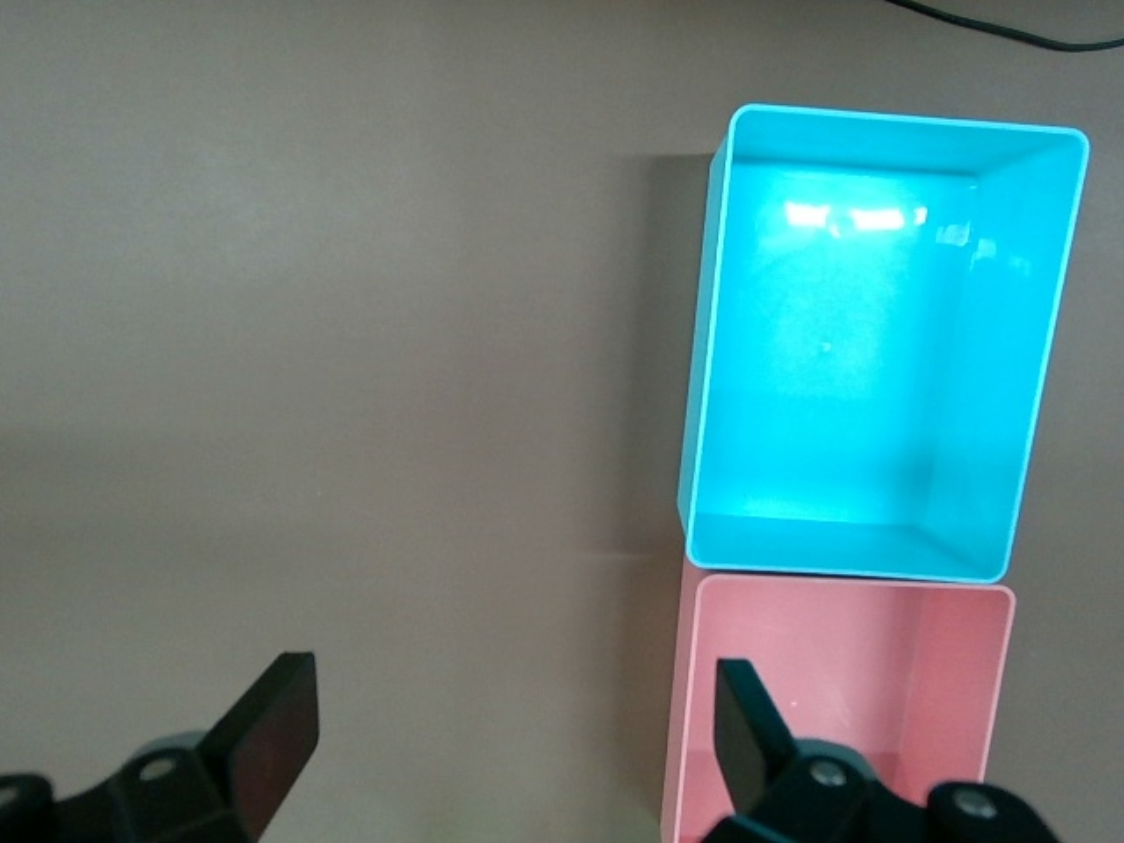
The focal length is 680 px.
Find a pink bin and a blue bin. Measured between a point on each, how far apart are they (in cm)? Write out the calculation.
Pink bin: pixel (884, 668), depth ≈ 61.7 cm
Blue bin: pixel (887, 253), depth ≈ 55.5 cm
Gap across the image ≈ 36.4 cm
Depth gap = 61.7 - 55.5 = 6.2 cm
Total distance = √(gap across the image² + depth gap²) = √(36.4² + 6.2²) = 36.9 cm
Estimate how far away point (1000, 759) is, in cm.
64.0
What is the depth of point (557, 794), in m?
0.644
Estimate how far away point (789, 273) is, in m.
0.558
